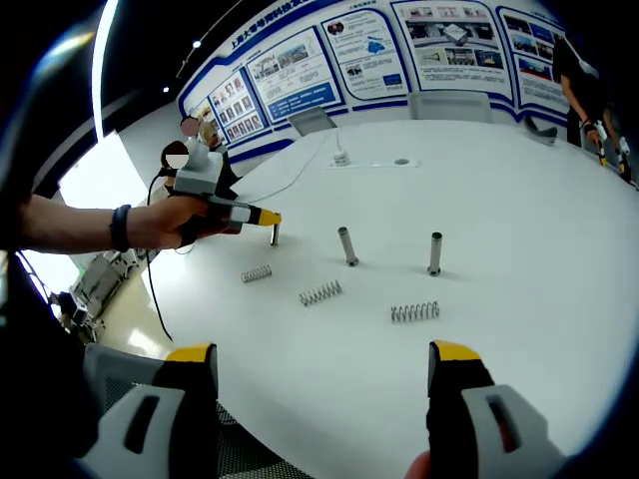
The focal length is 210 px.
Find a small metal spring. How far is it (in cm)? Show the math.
Location: (329, 289)
Edges: (300, 300), (340, 286)
Span in the image = sqrt((340 - 300)**2 + (300 - 286)**2) = 42 px
Actual span ~ 5.3 cm
Distance from the camera = focal length * actual span / span in the image = 210 * 5.3 / 42 = 26.5 cm
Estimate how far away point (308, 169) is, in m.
0.634
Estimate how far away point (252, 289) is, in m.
0.309
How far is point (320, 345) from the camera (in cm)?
21.0
